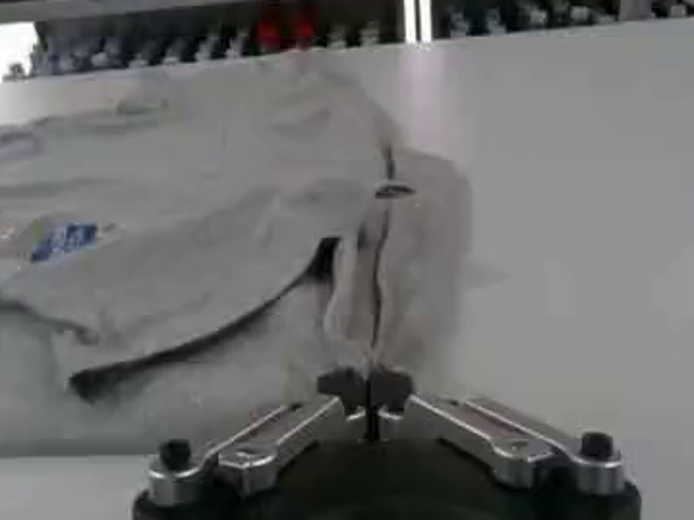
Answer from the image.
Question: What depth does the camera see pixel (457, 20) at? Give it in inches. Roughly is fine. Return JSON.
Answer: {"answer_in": 53}

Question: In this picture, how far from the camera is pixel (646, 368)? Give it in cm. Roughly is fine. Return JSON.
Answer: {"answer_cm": 24}

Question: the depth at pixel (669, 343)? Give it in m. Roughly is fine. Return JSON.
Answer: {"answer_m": 0.25}

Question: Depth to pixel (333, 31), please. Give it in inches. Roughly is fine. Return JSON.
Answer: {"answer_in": 54}

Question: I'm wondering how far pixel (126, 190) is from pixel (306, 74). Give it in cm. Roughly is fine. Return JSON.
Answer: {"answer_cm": 19}

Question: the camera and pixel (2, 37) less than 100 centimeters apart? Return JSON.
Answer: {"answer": false}

